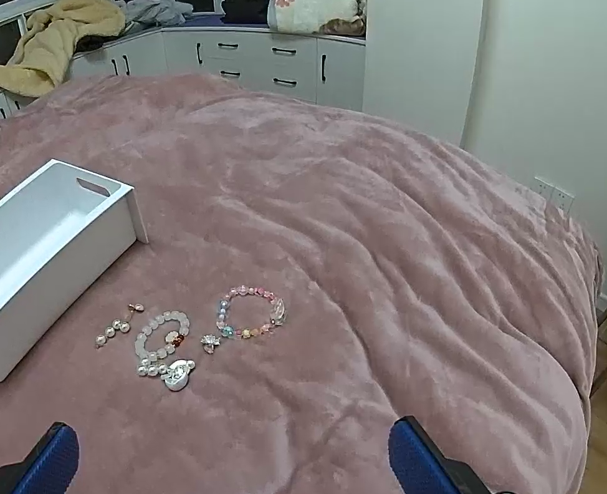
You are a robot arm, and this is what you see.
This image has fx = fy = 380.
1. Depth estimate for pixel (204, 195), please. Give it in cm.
Pixel (204, 195) sits about 59.3 cm away.
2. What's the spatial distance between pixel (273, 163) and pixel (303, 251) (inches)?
9.3 in or so.
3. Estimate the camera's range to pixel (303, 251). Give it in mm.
Approximately 496 mm.
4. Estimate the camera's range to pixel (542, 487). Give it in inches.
That's 9.6 in.
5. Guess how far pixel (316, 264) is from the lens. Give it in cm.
It's about 48.0 cm away.
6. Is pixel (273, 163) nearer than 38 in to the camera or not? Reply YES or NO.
YES.
